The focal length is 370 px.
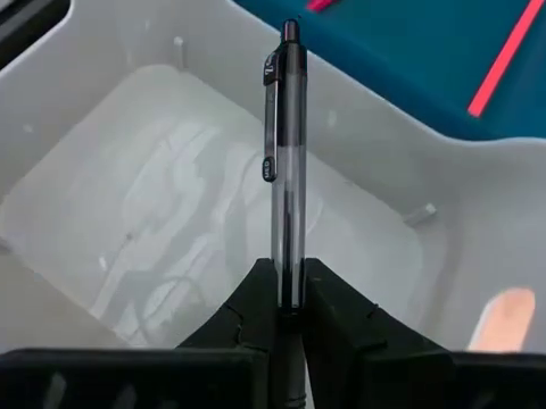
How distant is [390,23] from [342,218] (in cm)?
13.5

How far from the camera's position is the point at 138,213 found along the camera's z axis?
6.45 inches

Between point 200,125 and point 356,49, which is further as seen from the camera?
point 200,125

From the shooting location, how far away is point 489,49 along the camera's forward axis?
0.794 ft

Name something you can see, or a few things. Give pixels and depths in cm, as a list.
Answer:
- black clip pen (286, 170): 9.6 cm

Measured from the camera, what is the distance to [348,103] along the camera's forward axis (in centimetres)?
15.2

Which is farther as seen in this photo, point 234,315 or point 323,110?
point 323,110

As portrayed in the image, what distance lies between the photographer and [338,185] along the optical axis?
18.9 centimetres

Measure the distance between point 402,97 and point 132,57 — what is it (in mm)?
124

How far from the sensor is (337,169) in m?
0.19

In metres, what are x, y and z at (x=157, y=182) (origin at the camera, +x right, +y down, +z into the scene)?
(-0.055, -0.010, 0.170)

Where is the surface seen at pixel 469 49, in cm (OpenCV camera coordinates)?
(12.2, -9.7, 23.9)

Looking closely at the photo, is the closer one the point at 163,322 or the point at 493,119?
the point at 163,322

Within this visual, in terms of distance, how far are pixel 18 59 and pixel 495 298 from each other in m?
0.19

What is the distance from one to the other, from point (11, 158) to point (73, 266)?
52mm

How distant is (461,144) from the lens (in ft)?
0.46

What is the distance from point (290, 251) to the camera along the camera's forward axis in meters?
0.09

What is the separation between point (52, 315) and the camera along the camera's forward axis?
0.14m
